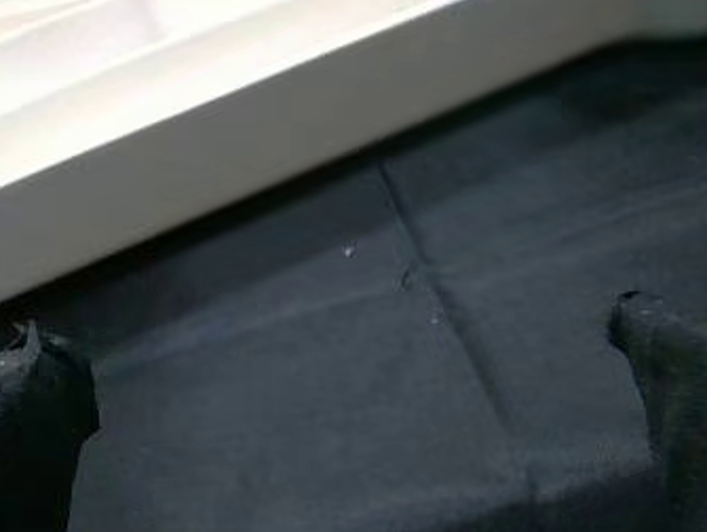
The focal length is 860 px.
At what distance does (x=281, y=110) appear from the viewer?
211 millimetres

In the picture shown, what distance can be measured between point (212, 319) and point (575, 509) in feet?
0.292

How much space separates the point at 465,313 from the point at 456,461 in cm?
3.5

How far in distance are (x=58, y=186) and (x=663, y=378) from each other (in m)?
0.150

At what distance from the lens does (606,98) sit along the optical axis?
0.714 ft

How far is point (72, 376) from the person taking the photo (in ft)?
0.314

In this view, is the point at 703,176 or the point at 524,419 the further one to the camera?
the point at 703,176

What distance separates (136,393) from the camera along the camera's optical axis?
6.96 inches

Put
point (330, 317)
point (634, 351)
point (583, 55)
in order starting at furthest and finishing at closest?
point (583, 55) → point (330, 317) → point (634, 351)

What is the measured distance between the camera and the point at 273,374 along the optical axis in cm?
17.2

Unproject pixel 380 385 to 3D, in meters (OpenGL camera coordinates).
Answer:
(0.005, -0.023, -0.163)

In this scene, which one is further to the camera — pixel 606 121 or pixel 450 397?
pixel 606 121

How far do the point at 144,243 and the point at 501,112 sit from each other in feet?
0.321

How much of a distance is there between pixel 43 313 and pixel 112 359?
0.100ft

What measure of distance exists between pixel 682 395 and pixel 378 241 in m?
0.109

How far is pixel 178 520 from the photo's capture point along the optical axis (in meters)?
0.150

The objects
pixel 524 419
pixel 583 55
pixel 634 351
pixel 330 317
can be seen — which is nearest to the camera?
pixel 634 351

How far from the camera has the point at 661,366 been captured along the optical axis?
0.096 metres

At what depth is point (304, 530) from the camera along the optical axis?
0.142m

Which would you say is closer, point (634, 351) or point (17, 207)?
point (634, 351)

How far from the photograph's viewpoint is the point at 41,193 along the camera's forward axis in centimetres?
19.9

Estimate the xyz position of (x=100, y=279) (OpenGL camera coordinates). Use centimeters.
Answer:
(-6.3, -0.4, -21.1)

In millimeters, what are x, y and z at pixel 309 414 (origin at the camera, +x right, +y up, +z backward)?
(-8, -28, -162)
